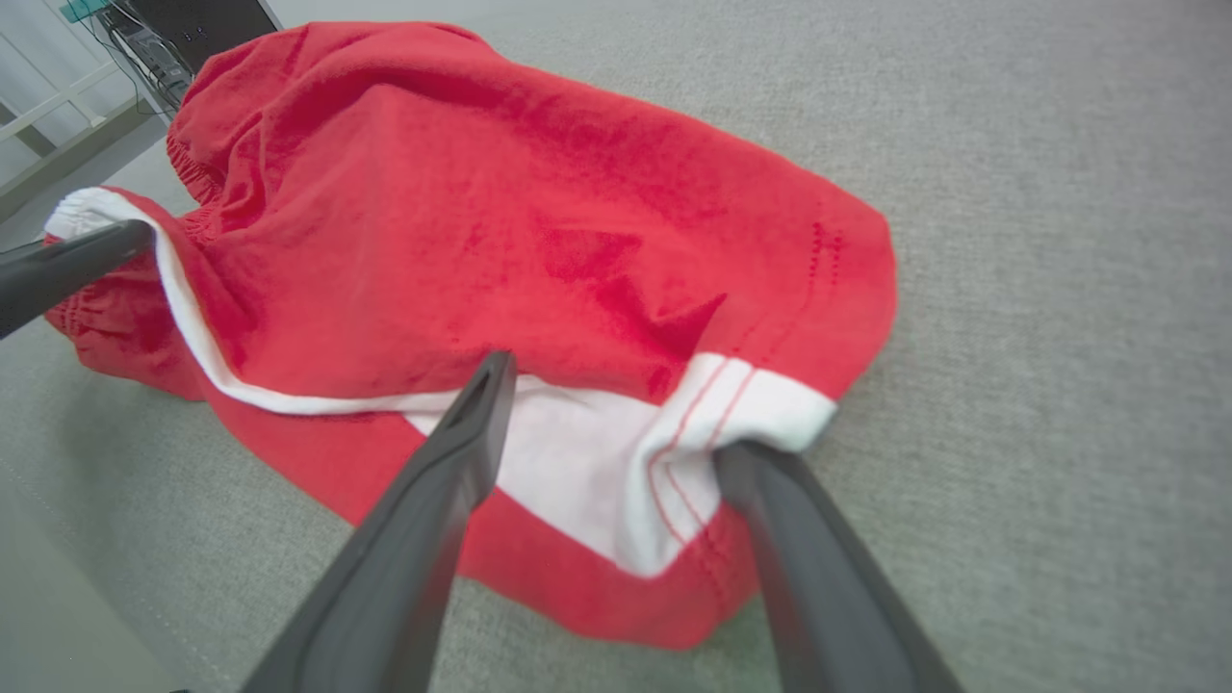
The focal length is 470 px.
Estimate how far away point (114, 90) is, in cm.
252.0
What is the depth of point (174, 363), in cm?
18.3
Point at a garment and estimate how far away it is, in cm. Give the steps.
Position in the image: (481, 212)
Opposite edges: (349, 520), (565, 79)
Size in the image = √((565 − 349)² + (520 − 79)²) = 491 px
Actual size ≈ 14.2 cm
Depth = focal length × actual size ÷ size in the image = 470 × 14.2 ÷ 491 = 13.6 cm
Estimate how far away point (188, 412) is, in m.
0.178
